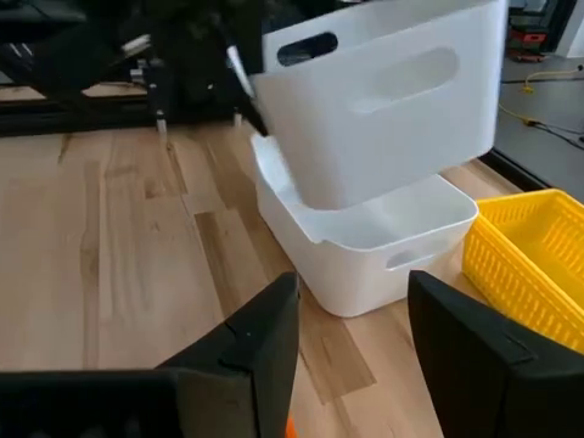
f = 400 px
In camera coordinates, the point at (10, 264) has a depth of 14.2 in.
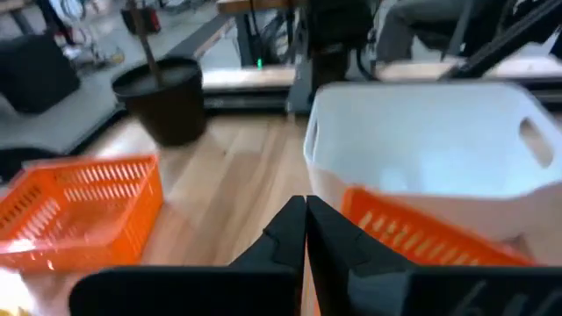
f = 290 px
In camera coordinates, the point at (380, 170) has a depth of 12.3 in.
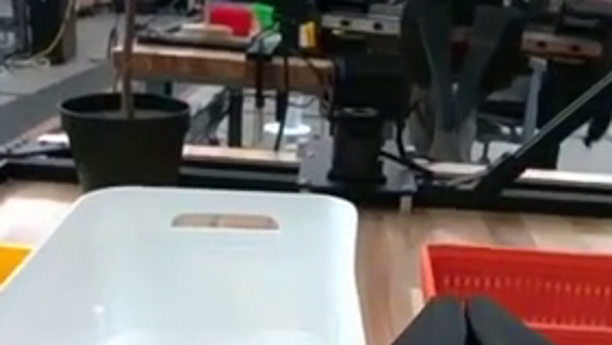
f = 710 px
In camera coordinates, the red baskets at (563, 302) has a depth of 18.4 in.
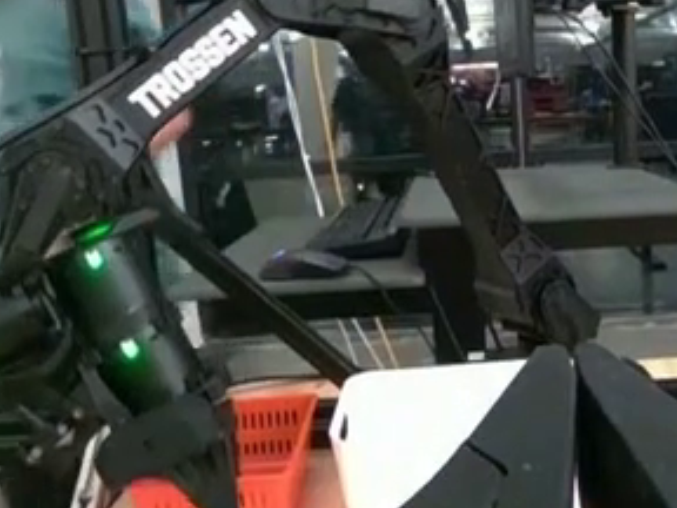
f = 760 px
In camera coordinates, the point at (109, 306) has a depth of 18.1 in.
